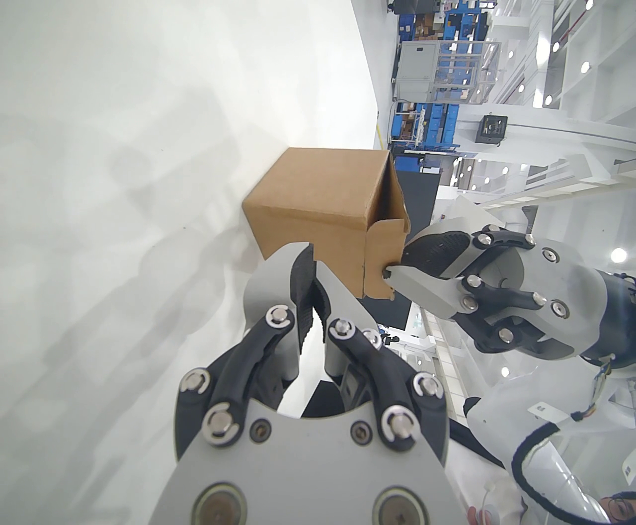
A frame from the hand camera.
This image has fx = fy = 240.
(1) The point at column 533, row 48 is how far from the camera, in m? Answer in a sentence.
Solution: I'd say 5.49 m.
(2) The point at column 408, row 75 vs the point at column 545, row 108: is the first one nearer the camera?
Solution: Yes.
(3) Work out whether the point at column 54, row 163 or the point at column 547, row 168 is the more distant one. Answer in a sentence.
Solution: It would be the point at column 547, row 168.
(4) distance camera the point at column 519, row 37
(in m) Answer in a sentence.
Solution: The depth is 5.51 m.
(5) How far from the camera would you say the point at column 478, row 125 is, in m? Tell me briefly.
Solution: Depth: 6.51 m.
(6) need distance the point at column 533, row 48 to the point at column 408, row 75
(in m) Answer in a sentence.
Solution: I'd say 4.22 m.
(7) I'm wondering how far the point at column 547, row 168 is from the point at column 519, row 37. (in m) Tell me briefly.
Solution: 3.74 m or so.
